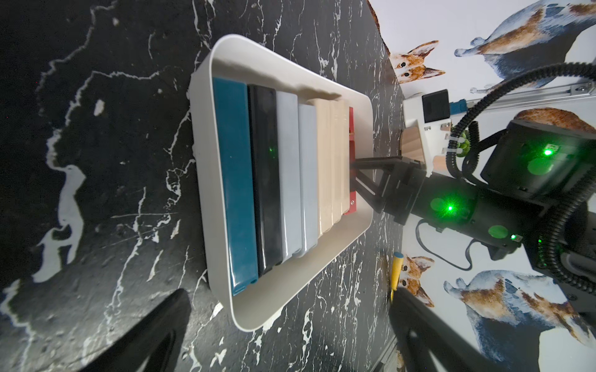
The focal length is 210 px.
- Along the tool's pointing axis, how far past the tip is the storage box at pixel x=200, y=161? In cm, please. Just the number.
= 6.8
- My fingers vs the storage box at pixel x=200, y=161: how far apart, left to right? In cm, please.
= 6.1 to the left
- In the end effector's frame, where vertically is the storage box at pixel x=200, y=161 compared with the gripper's line of pointing? In cm, please.
= 3.7 up
